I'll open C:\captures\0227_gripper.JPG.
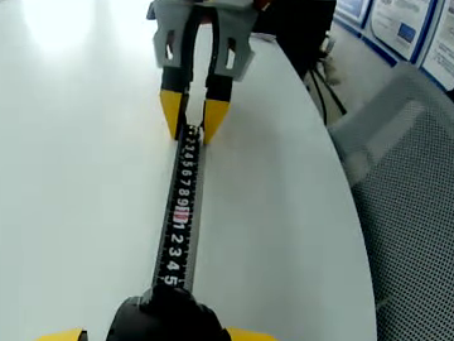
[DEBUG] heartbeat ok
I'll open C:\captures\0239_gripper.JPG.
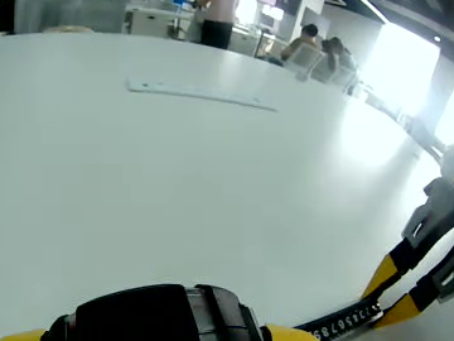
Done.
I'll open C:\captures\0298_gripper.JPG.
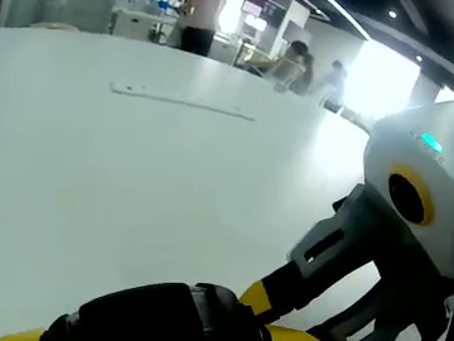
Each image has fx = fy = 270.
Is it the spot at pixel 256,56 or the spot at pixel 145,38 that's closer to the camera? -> The spot at pixel 145,38.
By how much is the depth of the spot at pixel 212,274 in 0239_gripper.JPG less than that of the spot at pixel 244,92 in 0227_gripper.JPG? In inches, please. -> 7.0 inches.
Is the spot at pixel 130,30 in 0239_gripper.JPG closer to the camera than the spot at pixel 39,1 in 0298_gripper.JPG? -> Nope.
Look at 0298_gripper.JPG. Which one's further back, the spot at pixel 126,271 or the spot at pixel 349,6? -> The spot at pixel 349,6.
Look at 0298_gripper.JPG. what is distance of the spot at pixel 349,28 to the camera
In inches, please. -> 197.4 inches.
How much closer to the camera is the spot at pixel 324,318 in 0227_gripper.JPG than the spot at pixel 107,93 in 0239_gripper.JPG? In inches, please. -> 7.7 inches.
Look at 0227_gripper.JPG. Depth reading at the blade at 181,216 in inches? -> 7.6 inches.
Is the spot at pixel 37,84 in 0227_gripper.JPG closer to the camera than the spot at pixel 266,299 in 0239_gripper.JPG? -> Nope.
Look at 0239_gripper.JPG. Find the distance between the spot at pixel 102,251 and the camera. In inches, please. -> 6.4 inches.
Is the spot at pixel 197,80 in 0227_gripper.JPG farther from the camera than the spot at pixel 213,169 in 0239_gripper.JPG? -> Yep.
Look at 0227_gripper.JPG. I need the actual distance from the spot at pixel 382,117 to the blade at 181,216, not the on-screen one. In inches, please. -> 11.3 inches.
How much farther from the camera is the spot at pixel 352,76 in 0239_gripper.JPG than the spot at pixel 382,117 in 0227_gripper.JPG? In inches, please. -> 122.5 inches.
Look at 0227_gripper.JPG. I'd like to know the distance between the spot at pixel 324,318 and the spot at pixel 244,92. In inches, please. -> 11.4 inches.
